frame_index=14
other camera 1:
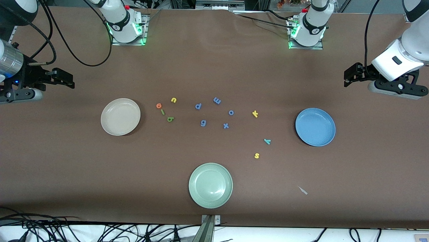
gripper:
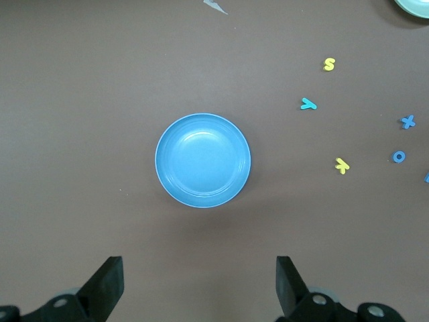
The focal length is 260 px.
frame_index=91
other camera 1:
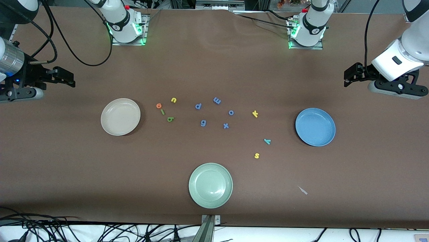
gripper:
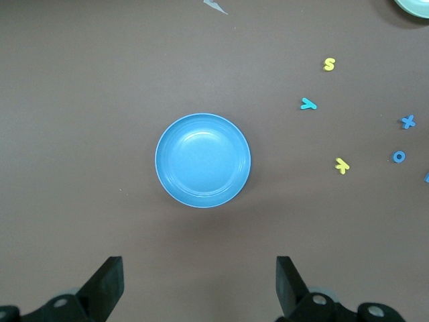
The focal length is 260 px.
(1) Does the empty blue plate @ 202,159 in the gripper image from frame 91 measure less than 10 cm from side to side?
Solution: No.
